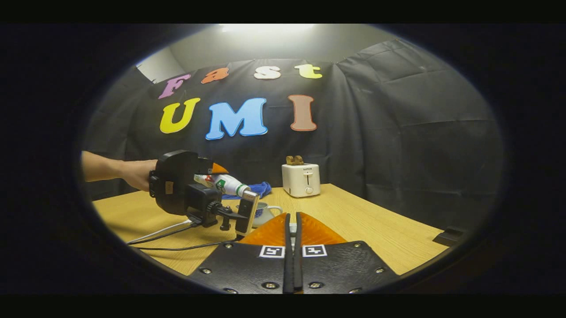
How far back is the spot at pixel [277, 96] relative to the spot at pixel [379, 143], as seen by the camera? 15.9 centimetres
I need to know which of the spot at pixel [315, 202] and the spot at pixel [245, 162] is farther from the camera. the spot at pixel [245, 162]
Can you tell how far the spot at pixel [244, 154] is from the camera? 69.8 centimetres
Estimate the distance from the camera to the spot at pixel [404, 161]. 47.1 centimetres
